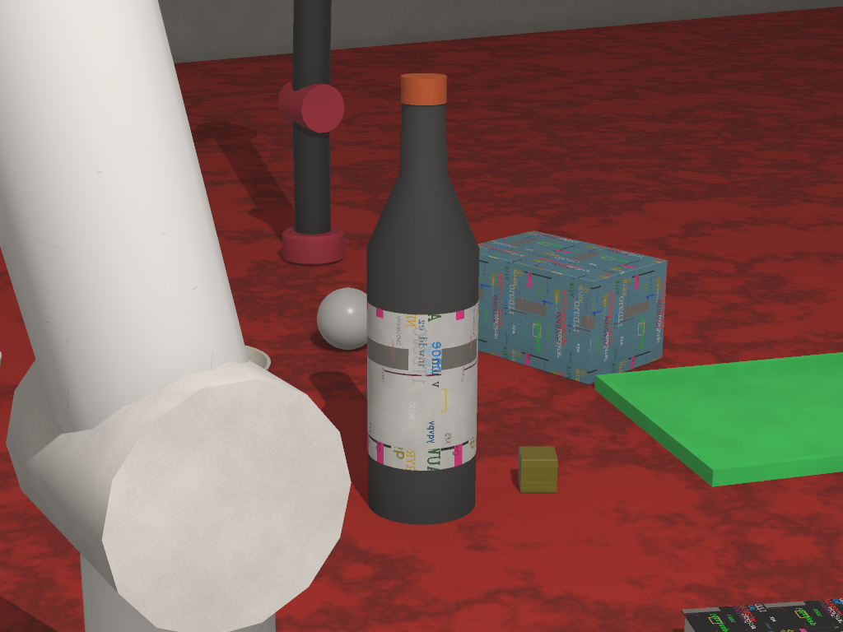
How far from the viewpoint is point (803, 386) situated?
4.170 ft

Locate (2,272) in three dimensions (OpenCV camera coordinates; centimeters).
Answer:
(-46.9, -4.8, 163.8)

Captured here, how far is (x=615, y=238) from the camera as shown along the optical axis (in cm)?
181.0

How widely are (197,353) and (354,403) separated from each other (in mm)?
699

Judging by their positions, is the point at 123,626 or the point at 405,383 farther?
the point at 405,383

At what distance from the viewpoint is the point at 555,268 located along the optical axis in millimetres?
1293

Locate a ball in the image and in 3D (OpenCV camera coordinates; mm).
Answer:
(344,318), at (-71, 3, 1342)

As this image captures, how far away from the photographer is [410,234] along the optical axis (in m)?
0.951

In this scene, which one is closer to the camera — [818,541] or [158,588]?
[158,588]

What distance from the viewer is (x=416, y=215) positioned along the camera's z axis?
95.2 centimetres

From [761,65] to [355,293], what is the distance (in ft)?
7.952

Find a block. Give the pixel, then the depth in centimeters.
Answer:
(537, 470), 104.8 centimeters

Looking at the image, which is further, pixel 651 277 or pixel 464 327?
pixel 651 277

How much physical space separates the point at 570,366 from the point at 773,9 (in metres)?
4.006

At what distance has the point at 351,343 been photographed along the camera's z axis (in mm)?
1354

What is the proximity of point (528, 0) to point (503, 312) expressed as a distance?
9.998 ft

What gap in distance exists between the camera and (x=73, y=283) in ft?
1.687

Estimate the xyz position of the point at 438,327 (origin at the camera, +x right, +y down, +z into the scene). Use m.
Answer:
(0.011, 0.007, 0.962)

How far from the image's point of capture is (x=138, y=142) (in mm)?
505
